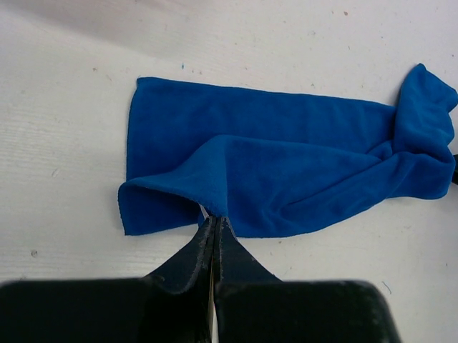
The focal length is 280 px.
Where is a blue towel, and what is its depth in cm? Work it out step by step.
Location: (288, 164)
Opposite edges: (285, 94), (292, 234)
Size in pixels = sqrt((292 - 285)^2 + (234 - 94)^2) = 140 px
Physical size ≈ 15.4 cm
Distance from the camera = focal length * physical size / size in pixels = 280 * 15.4 / 140 = 30.8 cm
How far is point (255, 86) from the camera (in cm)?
30.0
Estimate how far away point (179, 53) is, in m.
0.27
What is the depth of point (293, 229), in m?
0.29
